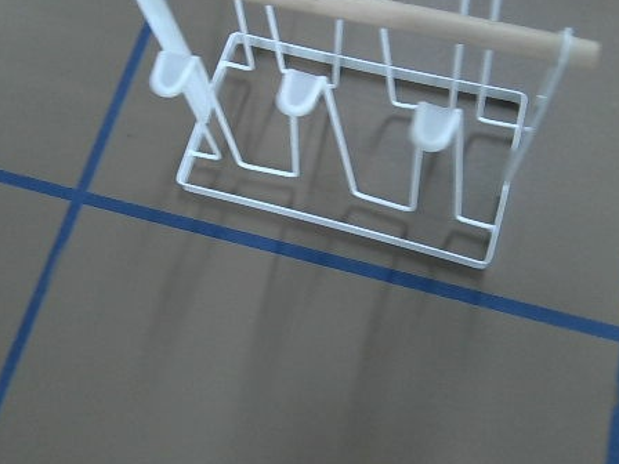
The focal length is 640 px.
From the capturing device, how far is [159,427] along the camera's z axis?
43.2 centimetres

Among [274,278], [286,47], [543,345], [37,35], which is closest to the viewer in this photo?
[543,345]

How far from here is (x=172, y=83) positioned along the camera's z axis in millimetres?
320

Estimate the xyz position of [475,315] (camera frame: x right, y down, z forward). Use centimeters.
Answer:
(11.1, 5.6, 42.9)

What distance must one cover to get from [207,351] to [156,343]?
0.122ft

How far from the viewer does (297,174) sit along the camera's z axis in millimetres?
470

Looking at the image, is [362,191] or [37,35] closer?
[362,191]

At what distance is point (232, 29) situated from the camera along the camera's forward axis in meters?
0.512

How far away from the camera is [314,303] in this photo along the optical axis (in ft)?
1.456

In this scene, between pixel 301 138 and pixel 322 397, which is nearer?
pixel 322 397

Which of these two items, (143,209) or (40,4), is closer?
(143,209)

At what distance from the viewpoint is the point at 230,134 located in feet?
1.465

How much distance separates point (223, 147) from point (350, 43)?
0.129 metres

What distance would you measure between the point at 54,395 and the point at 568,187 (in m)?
0.386

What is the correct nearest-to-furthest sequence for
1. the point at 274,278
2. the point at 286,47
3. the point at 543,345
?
the point at 543,345
the point at 274,278
the point at 286,47

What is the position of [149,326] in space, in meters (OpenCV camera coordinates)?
(-0.112, 0.067, 0.452)

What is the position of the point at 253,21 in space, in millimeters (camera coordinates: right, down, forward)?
(-45, -171, 513)

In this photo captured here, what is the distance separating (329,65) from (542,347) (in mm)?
255

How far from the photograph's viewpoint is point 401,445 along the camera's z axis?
0.412m

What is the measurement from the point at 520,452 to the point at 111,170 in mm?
349

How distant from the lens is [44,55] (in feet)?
1.723

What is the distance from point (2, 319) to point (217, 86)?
0.235 m

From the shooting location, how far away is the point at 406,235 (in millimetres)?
449
